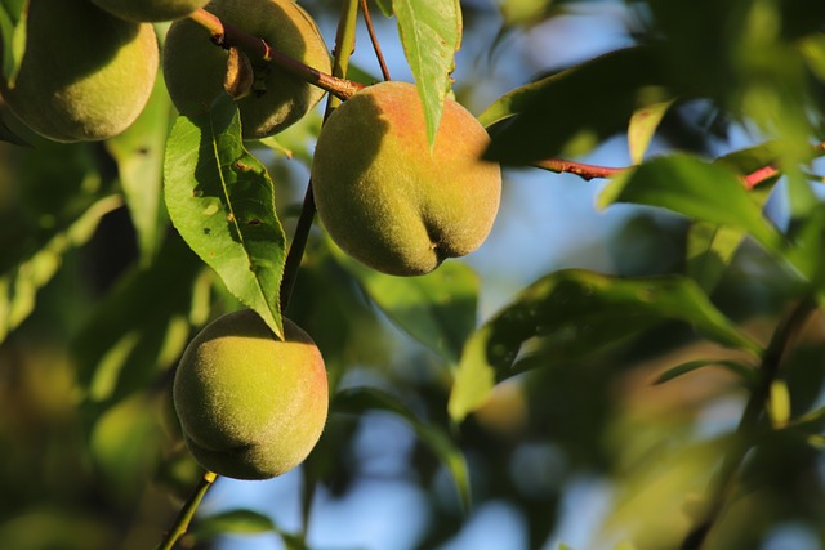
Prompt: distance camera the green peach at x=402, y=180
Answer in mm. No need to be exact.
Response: Approximately 579 mm.

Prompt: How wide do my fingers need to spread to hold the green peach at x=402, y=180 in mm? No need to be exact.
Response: Approximately 57 mm.

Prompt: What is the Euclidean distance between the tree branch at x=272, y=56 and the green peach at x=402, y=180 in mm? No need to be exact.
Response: Approximately 55 mm.

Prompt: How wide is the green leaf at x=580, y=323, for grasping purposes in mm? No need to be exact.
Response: Approximately 26 mm.

